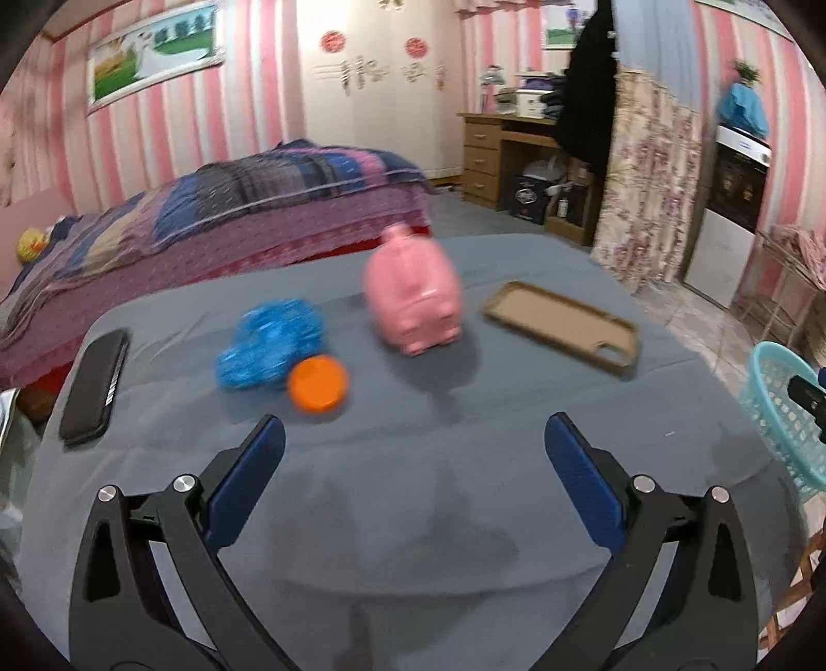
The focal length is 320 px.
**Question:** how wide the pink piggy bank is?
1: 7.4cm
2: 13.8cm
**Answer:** 1

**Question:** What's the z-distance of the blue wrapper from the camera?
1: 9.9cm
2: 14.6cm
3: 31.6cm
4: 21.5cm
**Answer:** 4

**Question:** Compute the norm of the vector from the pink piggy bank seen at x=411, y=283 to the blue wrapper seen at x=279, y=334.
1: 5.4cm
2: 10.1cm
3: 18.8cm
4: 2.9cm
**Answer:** 2

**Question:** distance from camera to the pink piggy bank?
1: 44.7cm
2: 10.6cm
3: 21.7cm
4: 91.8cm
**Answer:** 3

